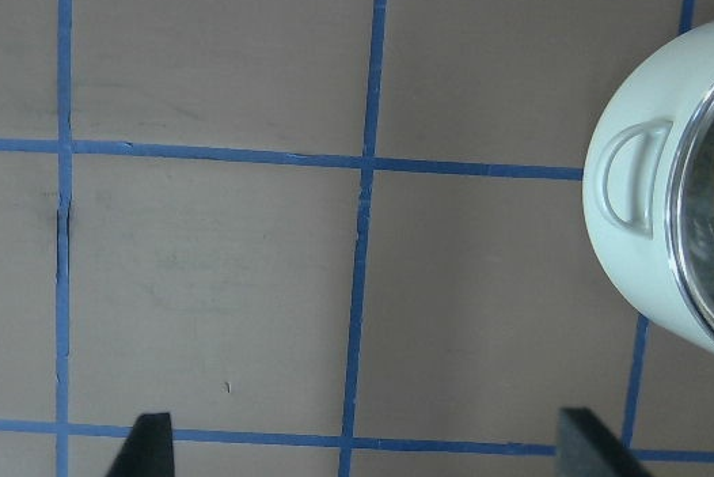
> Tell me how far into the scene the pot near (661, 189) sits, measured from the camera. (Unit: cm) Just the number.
38.4
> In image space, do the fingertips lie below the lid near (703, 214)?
yes
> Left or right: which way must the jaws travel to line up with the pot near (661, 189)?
right
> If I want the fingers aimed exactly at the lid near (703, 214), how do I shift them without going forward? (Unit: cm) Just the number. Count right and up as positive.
[29.1, 1.2]
